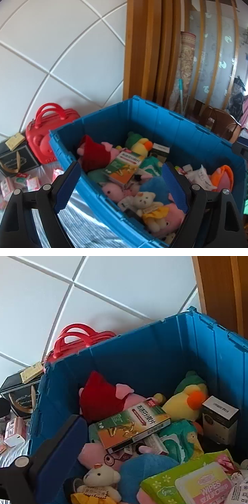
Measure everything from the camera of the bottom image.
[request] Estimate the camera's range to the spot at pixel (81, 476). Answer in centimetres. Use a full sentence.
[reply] The spot at pixel (81, 476) has a depth from the camera of 36.6 centimetres.
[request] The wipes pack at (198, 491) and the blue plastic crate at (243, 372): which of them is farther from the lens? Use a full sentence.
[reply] Given the wipes pack at (198, 491) and the blue plastic crate at (243, 372), the farther one from the lens is the blue plastic crate.
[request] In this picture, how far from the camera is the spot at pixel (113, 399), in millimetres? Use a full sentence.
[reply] From the lens, the spot at pixel (113, 399) is about 487 millimetres away.
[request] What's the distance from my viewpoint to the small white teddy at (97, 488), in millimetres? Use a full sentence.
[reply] The camera is separated from the small white teddy at (97, 488) by 293 millimetres.
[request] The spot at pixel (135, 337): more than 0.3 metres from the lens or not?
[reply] yep
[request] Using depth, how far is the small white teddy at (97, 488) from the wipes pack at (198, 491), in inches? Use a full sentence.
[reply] Between the small white teddy at (97, 488) and the wipes pack at (198, 491), the distance is 5.9 inches.
